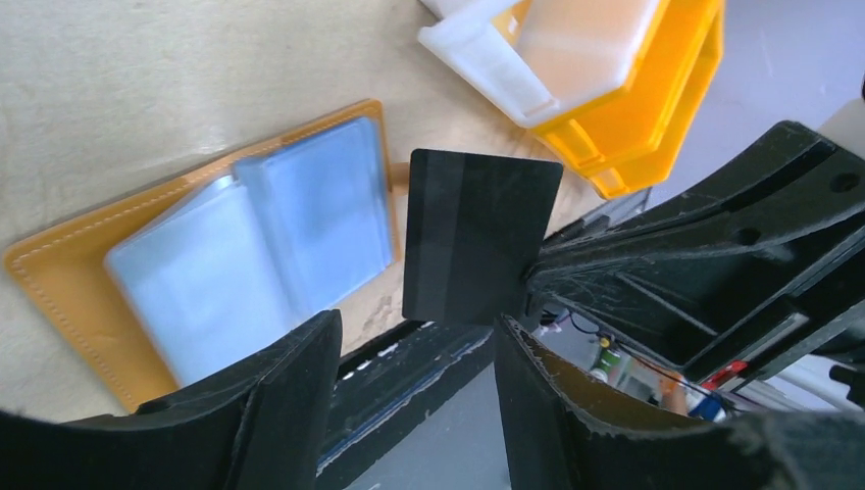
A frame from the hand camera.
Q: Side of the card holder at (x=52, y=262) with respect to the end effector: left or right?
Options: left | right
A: left
